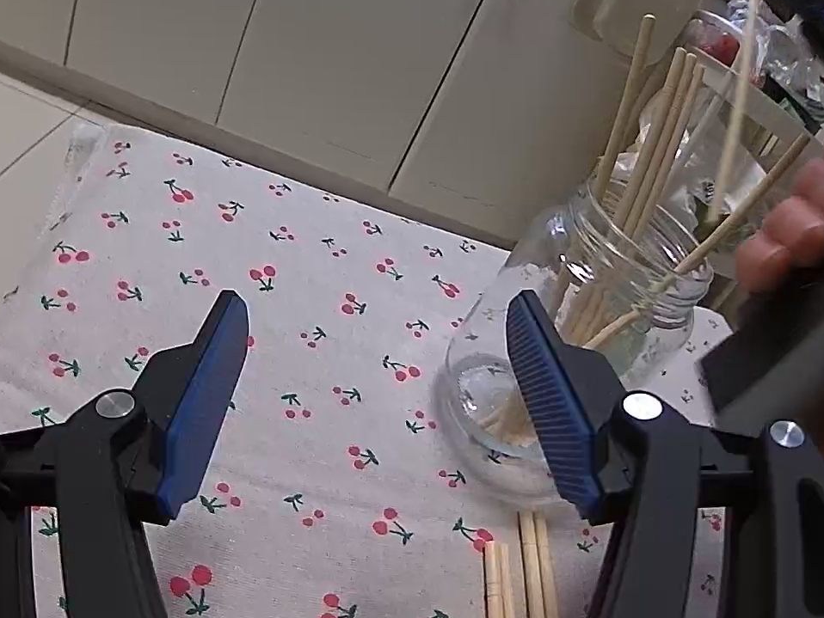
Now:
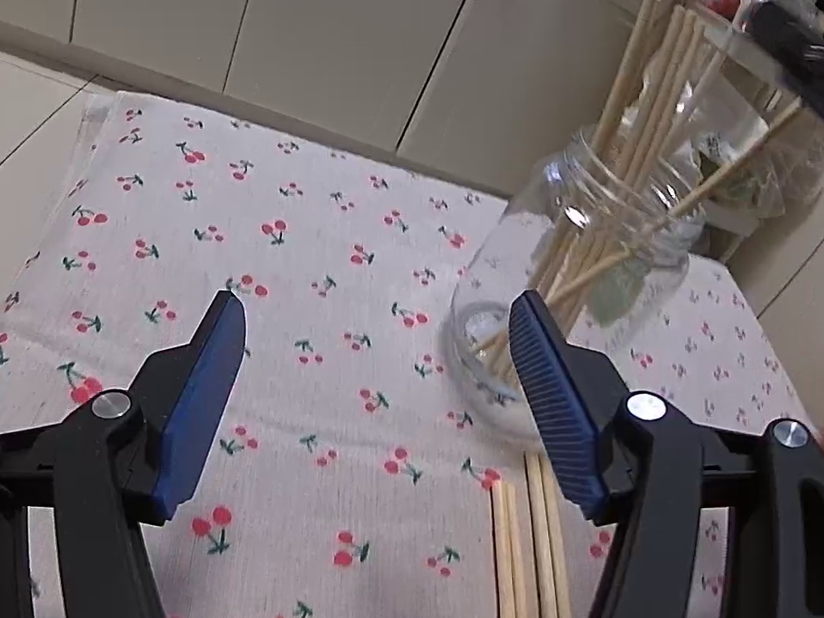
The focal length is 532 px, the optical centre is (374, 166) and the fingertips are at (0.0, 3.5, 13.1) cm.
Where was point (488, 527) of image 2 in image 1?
[480, 589]
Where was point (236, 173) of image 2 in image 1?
[226, 214]
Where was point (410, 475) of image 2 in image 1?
[400, 536]
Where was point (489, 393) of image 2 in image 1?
[483, 450]
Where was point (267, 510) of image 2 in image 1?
[251, 571]
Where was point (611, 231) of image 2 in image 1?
[611, 284]
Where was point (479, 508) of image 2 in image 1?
[471, 570]
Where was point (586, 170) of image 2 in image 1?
[589, 223]
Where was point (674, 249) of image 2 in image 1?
[680, 307]
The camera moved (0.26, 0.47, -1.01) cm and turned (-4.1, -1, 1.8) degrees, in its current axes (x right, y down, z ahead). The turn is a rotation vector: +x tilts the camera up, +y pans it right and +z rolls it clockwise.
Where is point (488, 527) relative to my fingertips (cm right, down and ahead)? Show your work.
Same point in image 1: (480, 589)
Lens distortion: too large to triangulate
Estimated depth ≈ 16.8 cm
Right of the camera ≈ 4.4 cm
Down from the camera ≈ 14.0 cm
From the fingertips = (right, down, depth) − fingertips = (4.4, 14.0, 16.8) − (0.0, 3.5, 13.1) = (4.4, 10.5, 3.7) cm
Between the fingers? no
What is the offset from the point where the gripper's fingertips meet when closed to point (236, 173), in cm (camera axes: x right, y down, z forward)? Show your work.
Same point in image 1: (226, 214)
Lens distortion: small
Corrected for the turn = (226, 214) rotated by (4.1, 1, -1.8) degrees = (238, 180)
Parallax in y = 180 − 173 = 7 px, too small to triangulate
Estimated depth ≈ 28.7 cm
Right of the camera ≈ -7.6 cm
Down from the camera ≈ 0.3 cm
From the fingertips = (right, down, depth) − fingertips = (-7.6, 0.3, 28.7) − (0.0, 3.5, 13.1) = (-7.6, -3.2, 15.6) cm
Between the fingers? no
